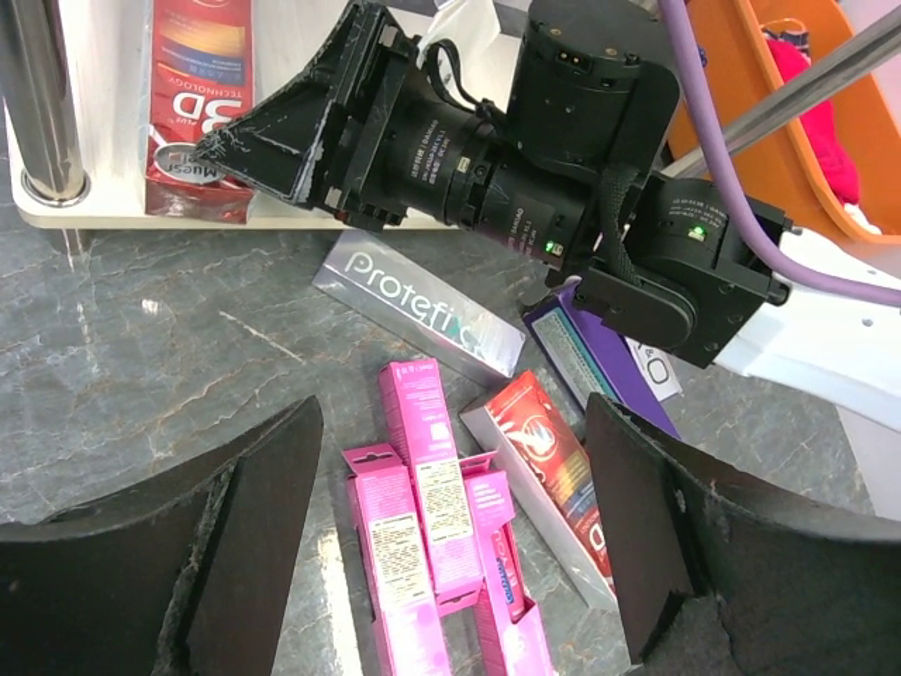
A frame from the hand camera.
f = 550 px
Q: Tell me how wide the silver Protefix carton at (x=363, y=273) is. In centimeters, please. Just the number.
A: 5.4
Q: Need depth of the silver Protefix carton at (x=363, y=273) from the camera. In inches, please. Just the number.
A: 15.8
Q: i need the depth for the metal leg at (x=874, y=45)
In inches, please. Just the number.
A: 13.5
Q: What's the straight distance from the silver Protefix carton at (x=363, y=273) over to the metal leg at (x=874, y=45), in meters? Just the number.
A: 0.361
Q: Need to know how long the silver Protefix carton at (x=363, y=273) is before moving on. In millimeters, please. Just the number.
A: 166
